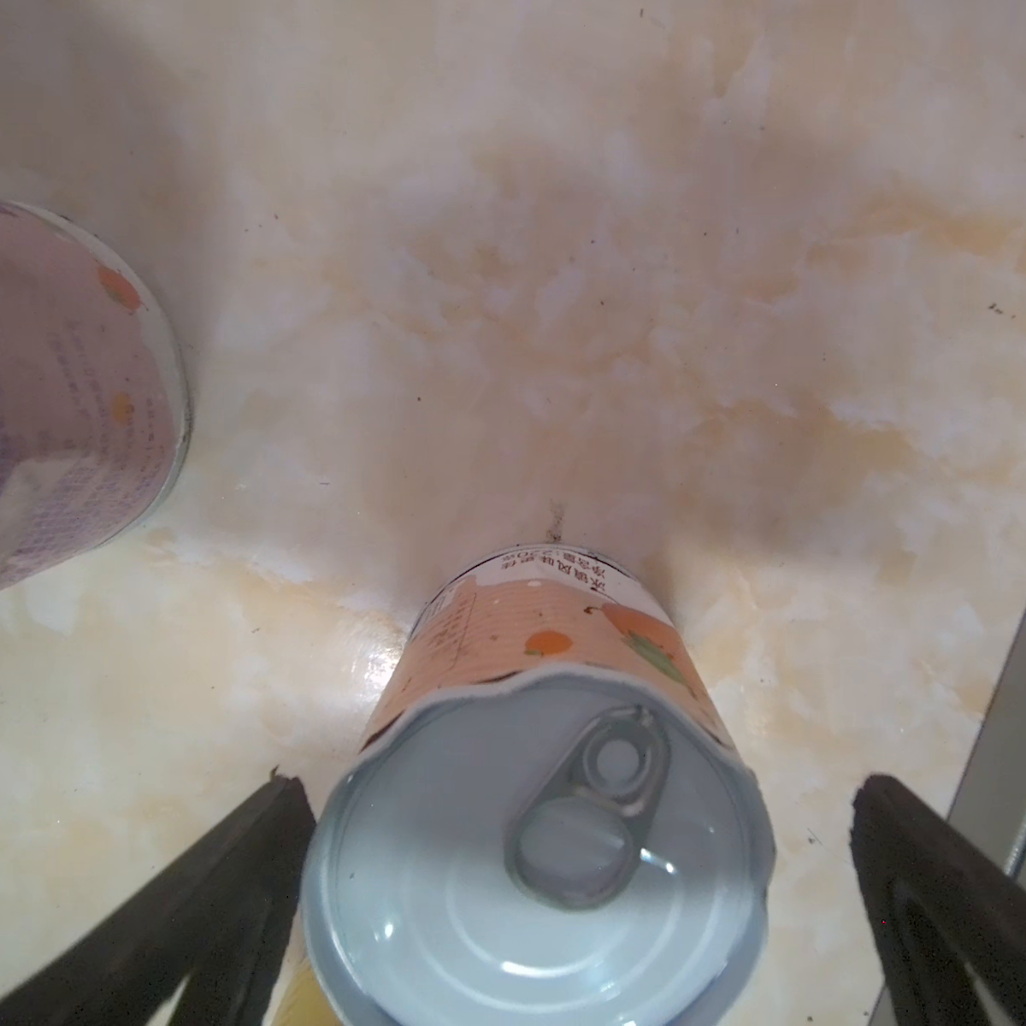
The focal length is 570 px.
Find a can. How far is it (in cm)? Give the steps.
Position in the image: (540, 863)
Endpoints: (339, 784), (757, 784)
Apparent size = 757 - 339 = 418 px
Real size: about 6.5 cm
Distance = focal length * real size / apparent size = 570 * 6.5 / 418 = 8.9 cm
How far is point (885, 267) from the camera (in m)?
0.14
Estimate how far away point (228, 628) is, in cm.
14.4
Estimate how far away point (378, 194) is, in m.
0.13
